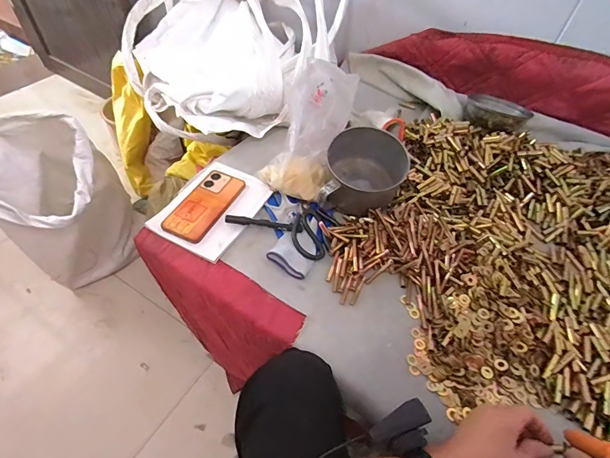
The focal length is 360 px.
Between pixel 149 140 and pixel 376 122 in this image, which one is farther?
pixel 149 140

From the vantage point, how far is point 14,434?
78.2cm

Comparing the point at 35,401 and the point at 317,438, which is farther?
the point at 35,401

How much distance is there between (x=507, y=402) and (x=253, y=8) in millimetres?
948

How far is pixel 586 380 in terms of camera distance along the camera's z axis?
0.49m

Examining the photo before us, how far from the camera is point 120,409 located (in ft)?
2.74

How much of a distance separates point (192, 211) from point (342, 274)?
28.4cm

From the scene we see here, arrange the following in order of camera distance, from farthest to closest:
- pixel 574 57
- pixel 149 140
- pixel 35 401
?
1. pixel 149 140
2. pixel 35 401
3. pixel 574 57

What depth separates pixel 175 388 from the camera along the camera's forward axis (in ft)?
2.76

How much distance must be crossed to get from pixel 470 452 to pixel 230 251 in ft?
1.38

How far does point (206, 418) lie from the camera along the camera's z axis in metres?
0.82

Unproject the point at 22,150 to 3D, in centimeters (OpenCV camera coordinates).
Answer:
(-66.7, -18.5, 83.7)

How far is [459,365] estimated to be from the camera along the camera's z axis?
498mm

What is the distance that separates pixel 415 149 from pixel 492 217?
0.657 ft

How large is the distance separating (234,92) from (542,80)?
2.242 ft

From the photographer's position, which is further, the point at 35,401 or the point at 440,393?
the point at 35,401

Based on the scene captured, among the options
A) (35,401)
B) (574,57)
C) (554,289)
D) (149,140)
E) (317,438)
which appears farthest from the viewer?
(149,140)

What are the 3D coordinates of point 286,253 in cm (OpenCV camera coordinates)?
(-3.1, 4.0, 59.0)

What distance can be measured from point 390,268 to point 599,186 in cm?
46.5

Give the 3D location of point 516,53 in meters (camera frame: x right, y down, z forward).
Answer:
(0.473, -0.391, 0.813)

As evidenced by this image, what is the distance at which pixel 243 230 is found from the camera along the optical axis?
62.7cm

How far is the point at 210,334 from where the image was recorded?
68.7 centimetres

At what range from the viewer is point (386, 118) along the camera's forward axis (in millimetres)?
746
